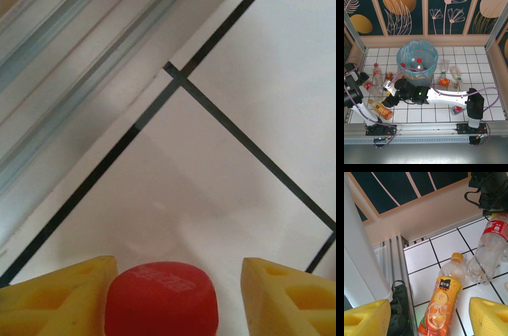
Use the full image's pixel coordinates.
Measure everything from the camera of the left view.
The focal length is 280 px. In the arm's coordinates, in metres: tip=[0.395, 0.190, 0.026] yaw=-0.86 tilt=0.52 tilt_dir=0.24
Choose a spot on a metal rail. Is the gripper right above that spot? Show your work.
Metal rail: at (36, 91)
Going straight down, the gripper lands at: (179, 270)
Gap right in the picture ≈ -0.048 m
Gap up in the picture ≈ 0.062 m
Picture right, in the arm's axes = (cos(yaw), sin(yaw)) = (cos(-0.86), sin(-0.86)) = (0.652, -0.758)
Picture up, in the arm's axes = (-sin(yaw), cos(yaw)) = (0.758, 0.652)
Move = gap right * picture right + gap up * picture up = -0.048 * (0.652, -0.758) + 0.062 * (0.758, 0.652) = (0.016, 0.077) m
New position = tip + move = (0.395, 0.190) + (0.016, 0.077) = (0.411, 0.267) m
Distance to move = sqrt(0.016^2 + 0.077^2) = 0.079 m
Lined up (within 0.02 m)? 0.079 >= 0.02, so no
